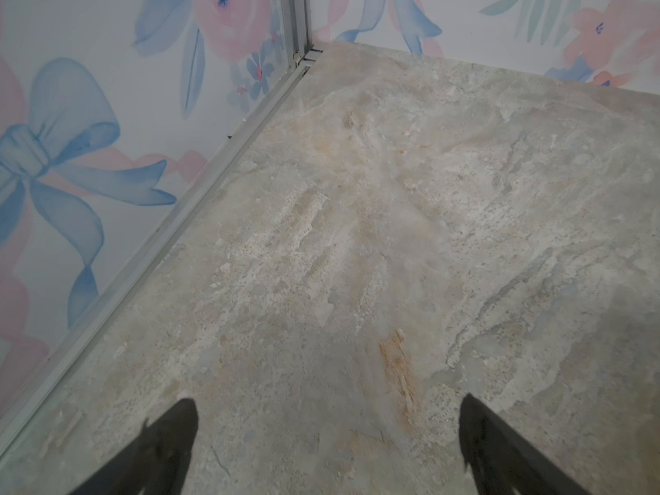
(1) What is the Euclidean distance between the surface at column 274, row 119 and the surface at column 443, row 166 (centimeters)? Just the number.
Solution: 19
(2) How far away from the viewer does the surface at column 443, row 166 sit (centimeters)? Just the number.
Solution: 27
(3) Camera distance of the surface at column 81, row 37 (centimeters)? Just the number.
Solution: 19
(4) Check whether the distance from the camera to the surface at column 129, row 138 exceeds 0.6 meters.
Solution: Nope.
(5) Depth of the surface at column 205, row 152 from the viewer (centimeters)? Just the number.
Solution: 33
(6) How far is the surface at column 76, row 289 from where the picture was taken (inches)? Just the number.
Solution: 9
